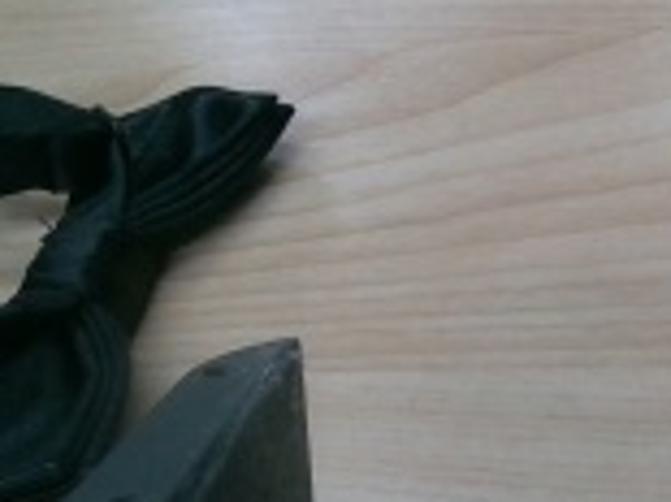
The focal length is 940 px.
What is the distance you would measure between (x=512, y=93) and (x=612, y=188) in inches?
1.42

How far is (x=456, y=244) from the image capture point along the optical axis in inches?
6.60

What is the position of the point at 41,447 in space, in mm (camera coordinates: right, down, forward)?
(-43, 30, 152)

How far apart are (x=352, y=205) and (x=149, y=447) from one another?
4.26 inches

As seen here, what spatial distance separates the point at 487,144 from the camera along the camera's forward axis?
0.182m

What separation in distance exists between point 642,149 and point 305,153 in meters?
0.069

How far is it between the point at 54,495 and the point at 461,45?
4.73 inches

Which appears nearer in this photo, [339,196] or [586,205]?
[586,205]

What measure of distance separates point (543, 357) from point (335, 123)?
0.079 m

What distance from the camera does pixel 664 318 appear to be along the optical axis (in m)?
0.141

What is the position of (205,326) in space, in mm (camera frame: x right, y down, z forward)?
(-22, 14, 176)

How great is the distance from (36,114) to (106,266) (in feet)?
0.141

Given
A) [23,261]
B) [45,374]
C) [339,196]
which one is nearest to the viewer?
[45,374]

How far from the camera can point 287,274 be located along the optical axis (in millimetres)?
178

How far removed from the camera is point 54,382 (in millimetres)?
160

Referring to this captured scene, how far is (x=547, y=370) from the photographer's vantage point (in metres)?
0.143

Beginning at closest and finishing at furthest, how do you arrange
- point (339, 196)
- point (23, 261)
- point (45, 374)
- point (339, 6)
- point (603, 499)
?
point (603, 499), point (45, 374), point (339, 196), point (23, 261), point (339, 6)

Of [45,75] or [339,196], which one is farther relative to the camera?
[45,75]

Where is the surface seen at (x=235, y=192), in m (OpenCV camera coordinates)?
(-0.018, -0.011, 0.191)

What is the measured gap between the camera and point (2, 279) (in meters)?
0.206

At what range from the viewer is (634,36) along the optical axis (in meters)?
0.189

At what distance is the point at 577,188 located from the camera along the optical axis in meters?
0.166

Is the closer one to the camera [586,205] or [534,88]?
[586,205]
